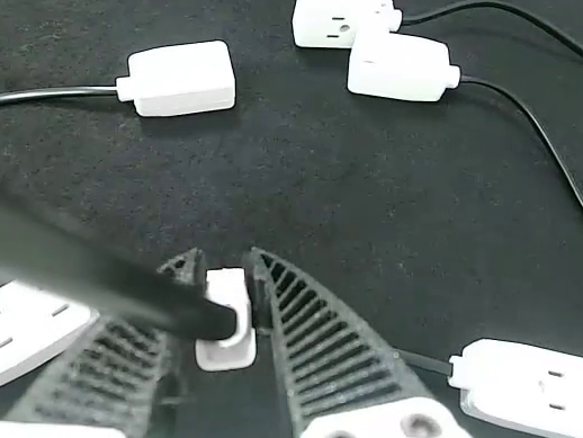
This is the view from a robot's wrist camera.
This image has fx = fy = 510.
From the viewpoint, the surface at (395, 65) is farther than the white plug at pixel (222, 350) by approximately 14.2 centimeters.
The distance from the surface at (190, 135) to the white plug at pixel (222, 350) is 15.1 centimeters.
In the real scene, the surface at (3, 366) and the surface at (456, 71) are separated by 23.9 centimeters, point to point.
